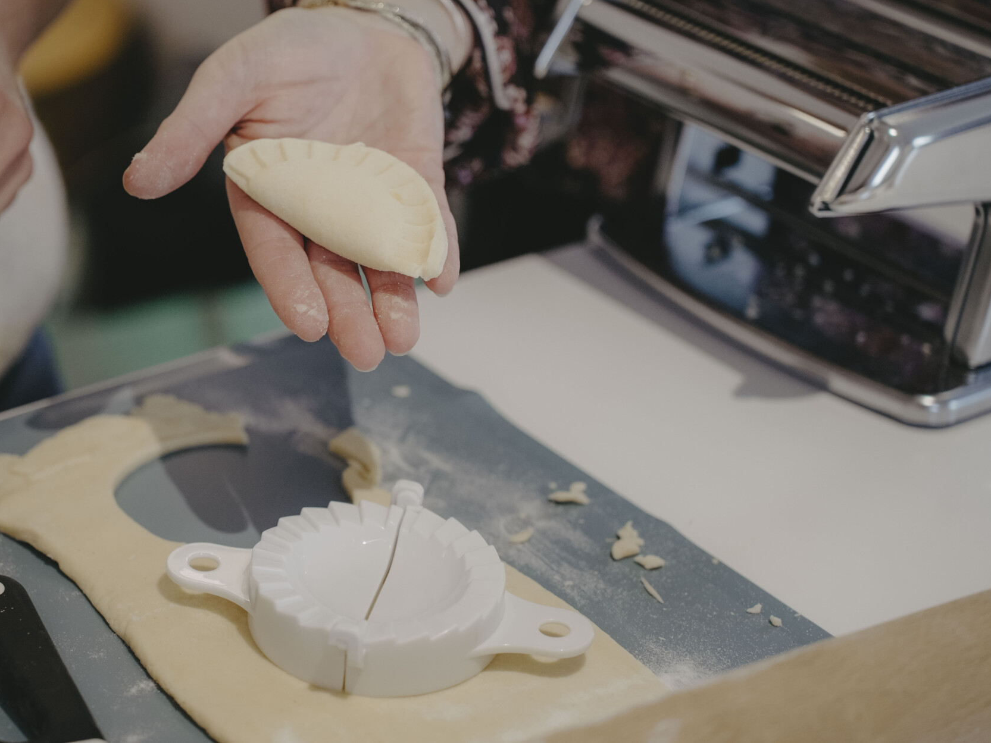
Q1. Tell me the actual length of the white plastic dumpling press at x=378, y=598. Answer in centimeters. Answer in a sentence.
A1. Along its longest axis, the white plastic dumpling press at x=378, y=598 measures 13.4 centimetres.

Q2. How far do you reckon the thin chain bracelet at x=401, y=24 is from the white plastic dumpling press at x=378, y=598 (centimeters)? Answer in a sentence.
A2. The thin chain bracelet at x=401, y=24 and the white plastic dumpling press at x=378, y=598 sit about 23.5 centimetres from each other.

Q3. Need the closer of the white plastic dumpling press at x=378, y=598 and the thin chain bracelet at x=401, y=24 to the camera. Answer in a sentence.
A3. In this photo, of the white plastic dumpling press at x=378, y=598 and the thin chain bracelet at x=401, y=24, the one closer to the camera is the white plastic dumpling press.

